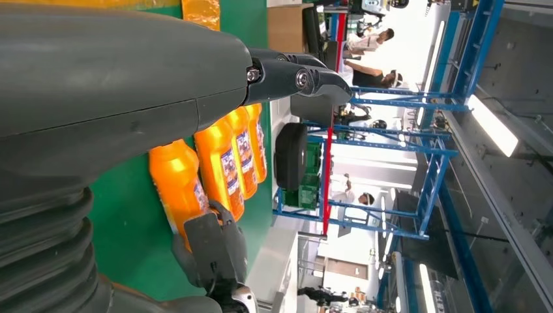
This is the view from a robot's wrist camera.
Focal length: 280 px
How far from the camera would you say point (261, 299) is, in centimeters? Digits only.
158.9
